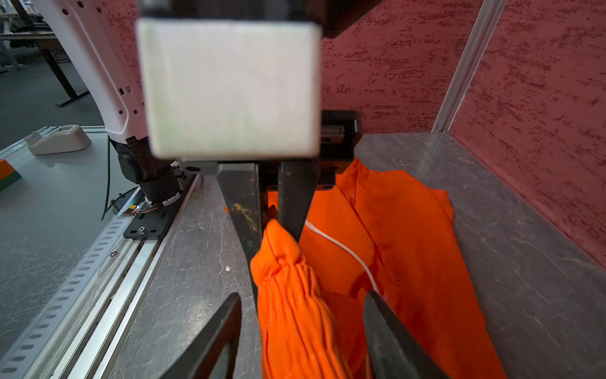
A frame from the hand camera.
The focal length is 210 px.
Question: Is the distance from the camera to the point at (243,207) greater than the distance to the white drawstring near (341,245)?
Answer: no

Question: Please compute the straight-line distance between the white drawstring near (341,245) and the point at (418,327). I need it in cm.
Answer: 13.7 centimetres

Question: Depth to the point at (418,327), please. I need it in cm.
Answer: 26.2 centimetres

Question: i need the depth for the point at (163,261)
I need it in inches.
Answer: 13.8 inches

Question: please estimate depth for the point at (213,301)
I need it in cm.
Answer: 30.3 centimetres

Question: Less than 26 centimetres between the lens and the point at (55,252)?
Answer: no

